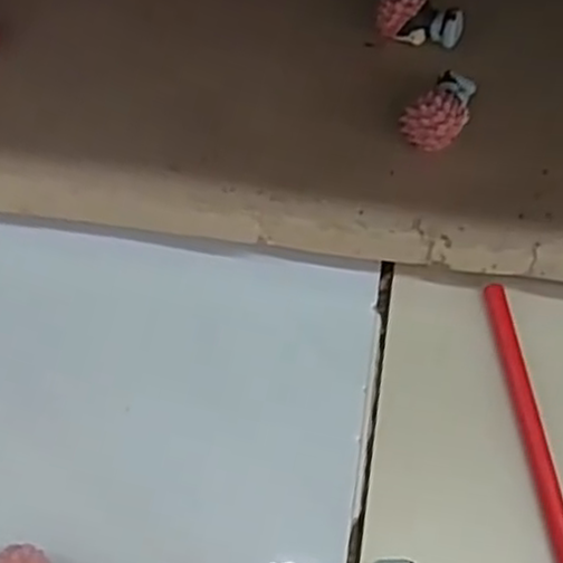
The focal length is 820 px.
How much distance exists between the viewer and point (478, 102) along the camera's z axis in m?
0.287

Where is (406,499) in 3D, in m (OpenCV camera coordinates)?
(0.038, 0.066, 0.247)

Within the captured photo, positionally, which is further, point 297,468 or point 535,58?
point 535,58

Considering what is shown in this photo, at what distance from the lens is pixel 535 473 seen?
0.248 meters

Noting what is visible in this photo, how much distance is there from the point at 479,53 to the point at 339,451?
0.149 meters

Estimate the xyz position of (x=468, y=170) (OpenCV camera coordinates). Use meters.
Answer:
(0.062, -0.037, 0.275)

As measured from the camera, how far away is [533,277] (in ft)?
0.867

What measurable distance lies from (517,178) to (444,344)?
0.199 ft

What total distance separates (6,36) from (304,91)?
0.108m

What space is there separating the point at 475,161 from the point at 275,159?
67 millimetres

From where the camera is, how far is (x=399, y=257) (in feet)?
0.875

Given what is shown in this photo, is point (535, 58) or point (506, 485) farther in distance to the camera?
point (535, 58)

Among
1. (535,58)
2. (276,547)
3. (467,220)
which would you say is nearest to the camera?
(276,547)

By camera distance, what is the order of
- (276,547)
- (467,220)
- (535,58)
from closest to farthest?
(276,547) < (467,220) < (535,58)

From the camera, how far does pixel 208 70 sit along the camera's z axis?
0.957 ft

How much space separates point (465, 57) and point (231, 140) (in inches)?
3.49

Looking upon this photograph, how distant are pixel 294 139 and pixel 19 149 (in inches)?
3.64

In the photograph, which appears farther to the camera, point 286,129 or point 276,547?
point 286,129

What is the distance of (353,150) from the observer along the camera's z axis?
0.280 metres

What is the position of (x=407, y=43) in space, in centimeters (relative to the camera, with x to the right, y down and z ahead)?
(4.4, -8.4, 29.5)

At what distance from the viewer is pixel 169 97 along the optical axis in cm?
28.5

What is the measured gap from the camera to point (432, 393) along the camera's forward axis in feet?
0.850

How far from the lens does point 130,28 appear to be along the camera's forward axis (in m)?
0.299
